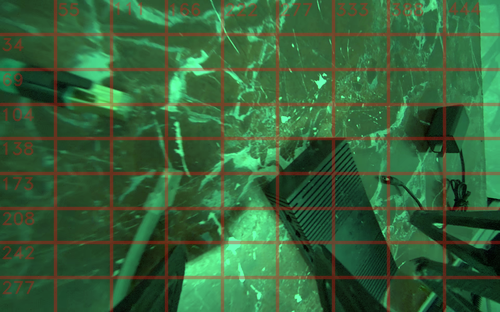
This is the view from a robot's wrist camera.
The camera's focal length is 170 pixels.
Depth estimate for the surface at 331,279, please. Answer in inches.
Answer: Approximately 2.9 in.
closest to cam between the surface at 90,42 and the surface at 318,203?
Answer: Looks like the surface at 90,42.
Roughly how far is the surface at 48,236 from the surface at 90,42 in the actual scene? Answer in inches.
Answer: Roughly 3.5 in.
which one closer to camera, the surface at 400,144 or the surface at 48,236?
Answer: Going with the surface at 48,236.
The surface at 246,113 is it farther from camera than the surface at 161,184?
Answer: yes
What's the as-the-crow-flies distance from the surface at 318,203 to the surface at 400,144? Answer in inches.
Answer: They're about 6.7 in apart.
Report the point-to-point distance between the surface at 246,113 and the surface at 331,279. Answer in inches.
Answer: Roughly 3.9 in in a straight line.
